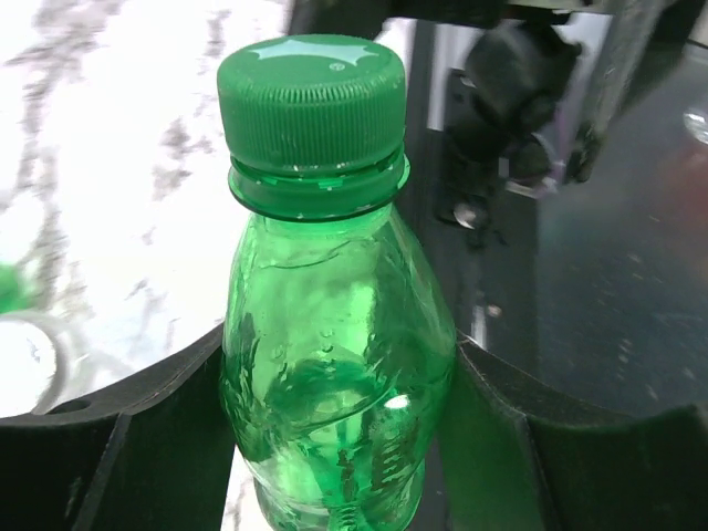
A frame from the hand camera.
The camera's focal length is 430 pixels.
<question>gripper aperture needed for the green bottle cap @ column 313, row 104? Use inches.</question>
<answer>1.1</answer>
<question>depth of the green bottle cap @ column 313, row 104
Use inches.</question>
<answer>2.3</answer>
